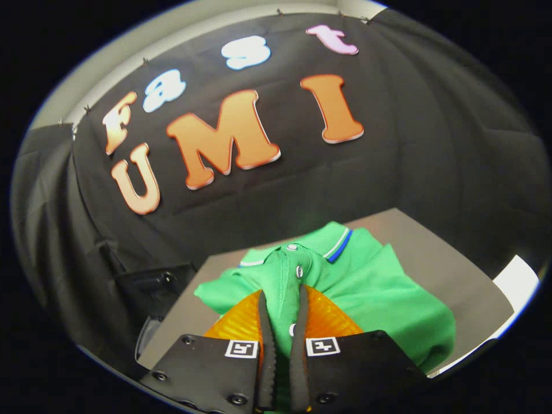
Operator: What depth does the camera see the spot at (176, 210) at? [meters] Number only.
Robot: 0.752
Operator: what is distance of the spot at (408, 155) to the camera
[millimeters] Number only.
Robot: 616
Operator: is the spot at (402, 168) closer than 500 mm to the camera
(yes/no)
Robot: No.
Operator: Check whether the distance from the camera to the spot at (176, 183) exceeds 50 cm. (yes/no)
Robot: Yes.
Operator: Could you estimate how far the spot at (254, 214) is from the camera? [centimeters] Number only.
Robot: 74.6
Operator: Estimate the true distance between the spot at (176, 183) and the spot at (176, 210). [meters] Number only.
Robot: 0.142
